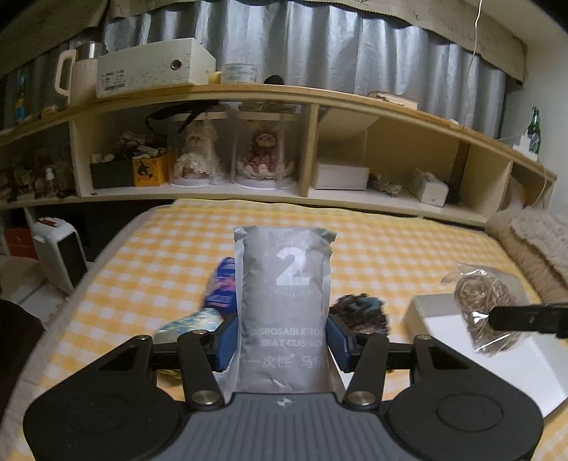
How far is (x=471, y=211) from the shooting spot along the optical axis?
78.7 cm

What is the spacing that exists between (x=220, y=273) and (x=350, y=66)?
0.844 metres

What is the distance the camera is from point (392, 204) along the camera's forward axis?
70.9cm

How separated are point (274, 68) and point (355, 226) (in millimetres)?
630

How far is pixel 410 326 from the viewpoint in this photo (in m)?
0.365

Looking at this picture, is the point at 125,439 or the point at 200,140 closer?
the point at 125,439

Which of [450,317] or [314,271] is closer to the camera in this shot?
[314,271]

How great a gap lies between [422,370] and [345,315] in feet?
0.911

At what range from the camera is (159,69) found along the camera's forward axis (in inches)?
17.25

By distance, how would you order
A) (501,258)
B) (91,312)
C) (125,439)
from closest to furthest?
(125,439)
(91,312)
(501,258)

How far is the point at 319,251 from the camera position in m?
0.143

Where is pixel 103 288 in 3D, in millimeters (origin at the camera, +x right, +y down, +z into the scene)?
(-286, 52, 350)

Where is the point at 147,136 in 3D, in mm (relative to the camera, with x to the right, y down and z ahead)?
(-429, -377, 695)

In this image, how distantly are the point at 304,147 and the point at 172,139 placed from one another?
37.5cm

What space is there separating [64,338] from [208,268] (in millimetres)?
268

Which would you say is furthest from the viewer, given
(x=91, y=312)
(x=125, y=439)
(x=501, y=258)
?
(x=501, y=258)

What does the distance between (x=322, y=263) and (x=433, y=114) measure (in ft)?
3.453

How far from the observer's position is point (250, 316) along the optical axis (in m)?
0.128

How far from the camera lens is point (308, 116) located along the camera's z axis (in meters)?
0.579

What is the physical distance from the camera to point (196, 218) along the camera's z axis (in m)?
0.572

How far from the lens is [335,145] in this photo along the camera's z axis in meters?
0.778

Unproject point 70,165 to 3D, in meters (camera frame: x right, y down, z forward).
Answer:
(-0.698, -0.296, 0.623)
